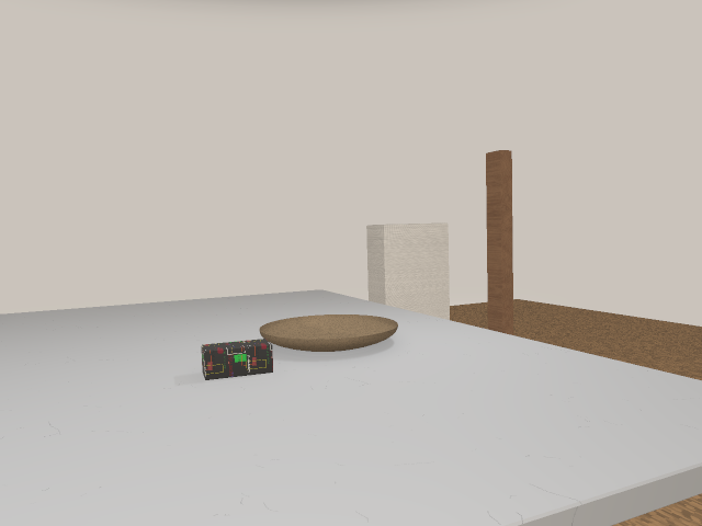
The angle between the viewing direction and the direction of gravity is 86 deg.
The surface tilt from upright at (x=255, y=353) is 0 deg.
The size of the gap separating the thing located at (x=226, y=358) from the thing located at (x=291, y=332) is 5.6cm.
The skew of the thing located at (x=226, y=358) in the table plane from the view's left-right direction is 20 deg.
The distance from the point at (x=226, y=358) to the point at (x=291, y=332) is 31.9cm.
